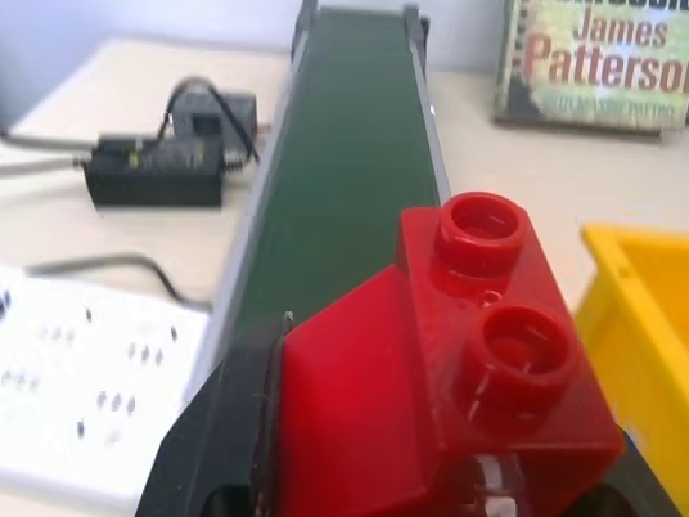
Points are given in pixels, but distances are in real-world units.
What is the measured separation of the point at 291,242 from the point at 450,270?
5.72 inches

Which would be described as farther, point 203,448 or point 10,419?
point 10,419

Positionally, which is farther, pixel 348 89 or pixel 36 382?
pixel 348 89

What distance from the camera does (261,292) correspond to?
0.184 metres

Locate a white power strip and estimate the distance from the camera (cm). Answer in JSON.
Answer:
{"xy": [41, 381], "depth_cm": 19.4}

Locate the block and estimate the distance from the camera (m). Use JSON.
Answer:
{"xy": [460, 395], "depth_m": 0.059}

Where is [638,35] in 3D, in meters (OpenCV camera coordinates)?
(0.261, -0.199, 0.460)

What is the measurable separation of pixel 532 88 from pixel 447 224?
17.87 inches

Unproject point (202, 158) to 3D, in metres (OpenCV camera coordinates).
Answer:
(-0.095, -0.067, 0.340)

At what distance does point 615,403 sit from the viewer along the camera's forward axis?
0.648 feet

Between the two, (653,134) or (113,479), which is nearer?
(113,479)

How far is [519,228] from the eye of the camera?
68 millimetres

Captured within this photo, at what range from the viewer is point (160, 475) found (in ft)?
0.198

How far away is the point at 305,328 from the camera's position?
85mm

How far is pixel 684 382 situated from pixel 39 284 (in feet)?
0.867

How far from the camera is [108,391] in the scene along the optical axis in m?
0.194

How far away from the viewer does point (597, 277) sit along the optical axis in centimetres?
21.2

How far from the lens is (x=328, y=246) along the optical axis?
20.9cm
